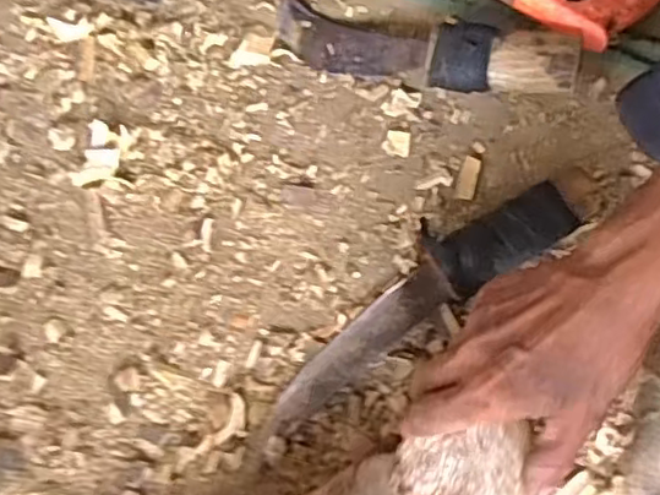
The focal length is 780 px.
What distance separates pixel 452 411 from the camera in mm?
430

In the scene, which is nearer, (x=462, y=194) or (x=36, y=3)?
(x=462, y=194)

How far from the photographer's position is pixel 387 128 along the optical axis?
59.2 centimetres

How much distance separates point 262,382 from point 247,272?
81 millimetres

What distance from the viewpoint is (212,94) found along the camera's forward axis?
2.011 ft

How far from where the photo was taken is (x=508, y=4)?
23.74 inches

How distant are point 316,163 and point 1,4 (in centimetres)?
30.0

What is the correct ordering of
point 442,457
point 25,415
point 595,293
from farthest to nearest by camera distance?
point 25,415 → point 442,457 → point 595,293

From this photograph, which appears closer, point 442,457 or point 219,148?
point 442,457

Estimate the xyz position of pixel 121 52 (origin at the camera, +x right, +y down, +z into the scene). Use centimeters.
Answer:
(-16.6, -15.5, 62.4)

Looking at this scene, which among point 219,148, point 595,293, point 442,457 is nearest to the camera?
point 595,293

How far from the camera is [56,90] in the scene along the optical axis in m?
0.620

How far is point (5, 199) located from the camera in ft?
1.962

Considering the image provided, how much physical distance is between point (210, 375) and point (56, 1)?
0.336 metres

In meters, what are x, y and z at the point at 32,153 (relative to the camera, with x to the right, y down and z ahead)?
(-0.229, -0.072, 0.607)

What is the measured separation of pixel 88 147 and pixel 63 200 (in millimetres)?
44

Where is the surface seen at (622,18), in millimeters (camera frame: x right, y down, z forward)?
(219, -171, 578)

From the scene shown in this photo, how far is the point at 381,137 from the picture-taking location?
590 mm

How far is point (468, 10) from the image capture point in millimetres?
616

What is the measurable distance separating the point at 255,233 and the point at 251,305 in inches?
2.13

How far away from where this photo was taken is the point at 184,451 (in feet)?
1.749

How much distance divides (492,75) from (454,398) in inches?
10.09
